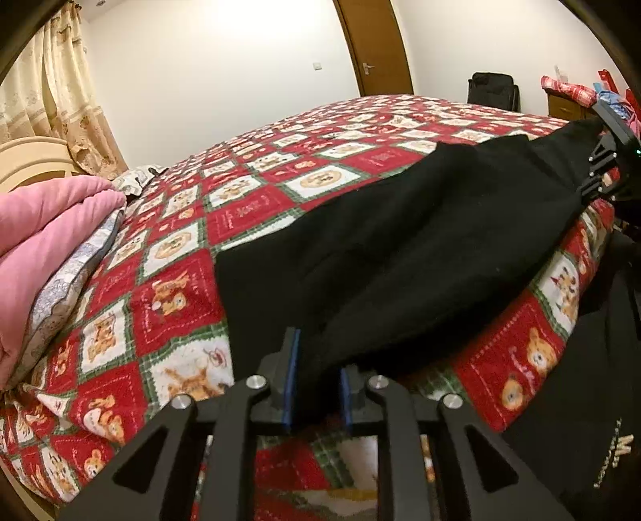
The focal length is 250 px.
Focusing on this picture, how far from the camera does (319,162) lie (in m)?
0.349

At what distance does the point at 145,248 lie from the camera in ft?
0.911

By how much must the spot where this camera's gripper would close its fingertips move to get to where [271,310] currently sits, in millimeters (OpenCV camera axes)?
(-23, -15, 4)

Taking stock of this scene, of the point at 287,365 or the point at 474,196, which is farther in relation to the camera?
the point at 474,196

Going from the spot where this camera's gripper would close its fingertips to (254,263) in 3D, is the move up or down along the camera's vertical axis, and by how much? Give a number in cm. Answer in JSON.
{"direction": "up", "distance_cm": 4.2}

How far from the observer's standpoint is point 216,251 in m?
0.218

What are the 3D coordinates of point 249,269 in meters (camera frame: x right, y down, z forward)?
(-0.041, -0.003, 0.156)

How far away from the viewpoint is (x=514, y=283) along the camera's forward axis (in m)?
0.116

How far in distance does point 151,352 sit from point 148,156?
2.346 meters

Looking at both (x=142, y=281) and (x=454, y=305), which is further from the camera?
(x=142, y=281)

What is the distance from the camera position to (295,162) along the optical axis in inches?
15.09

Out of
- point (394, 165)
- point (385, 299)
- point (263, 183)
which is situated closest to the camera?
point (385, 299)

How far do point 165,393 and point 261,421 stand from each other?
0.371 feet

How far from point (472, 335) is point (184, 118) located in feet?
8.053

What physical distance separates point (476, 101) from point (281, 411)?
292.2 centimetres

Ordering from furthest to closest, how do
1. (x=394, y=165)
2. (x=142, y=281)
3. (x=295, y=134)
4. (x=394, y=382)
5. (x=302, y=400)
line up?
1. (x=295, y=134)
2. (x=394, y=165)
3. (x=142, y=281)
4. (x=302, y=400)
5. (x=394, y=382)

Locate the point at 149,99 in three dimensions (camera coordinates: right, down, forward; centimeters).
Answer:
(-145.7, -154.8, 139.2)

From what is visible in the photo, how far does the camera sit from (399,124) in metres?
0.537

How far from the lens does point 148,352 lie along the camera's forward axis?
15.3 cm

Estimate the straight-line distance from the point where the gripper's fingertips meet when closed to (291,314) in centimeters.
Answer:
1.7

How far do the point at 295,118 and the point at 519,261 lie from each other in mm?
1360

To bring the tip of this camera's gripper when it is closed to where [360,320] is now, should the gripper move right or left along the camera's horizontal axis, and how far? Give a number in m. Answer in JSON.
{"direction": "right", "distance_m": 0.024}

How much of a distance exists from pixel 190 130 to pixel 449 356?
2.431 m

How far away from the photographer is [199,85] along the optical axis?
1549 mm

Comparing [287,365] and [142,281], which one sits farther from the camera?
[142,281]

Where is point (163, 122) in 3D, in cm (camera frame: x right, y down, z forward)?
(-134.0, -135.7, 158.7)

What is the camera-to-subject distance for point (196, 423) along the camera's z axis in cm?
6.1
